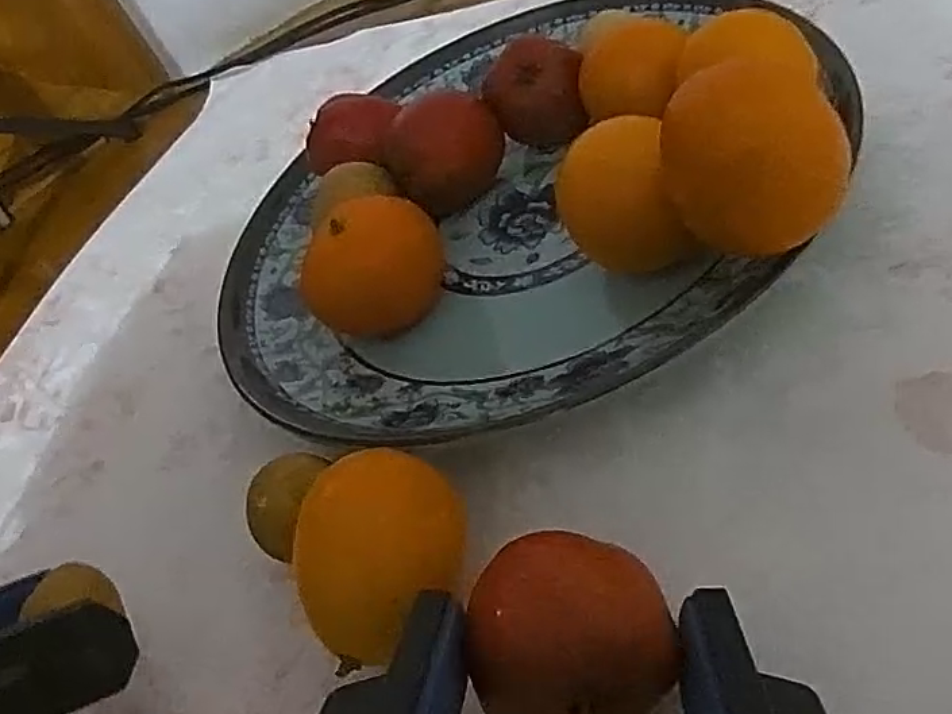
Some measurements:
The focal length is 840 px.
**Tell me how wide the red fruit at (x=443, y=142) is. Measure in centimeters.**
3.0 cm

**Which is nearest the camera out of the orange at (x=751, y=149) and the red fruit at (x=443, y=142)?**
The orange

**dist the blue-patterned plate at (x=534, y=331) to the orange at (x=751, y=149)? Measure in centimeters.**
7.0 cm

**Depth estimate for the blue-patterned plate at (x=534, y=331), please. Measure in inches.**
7.2 in

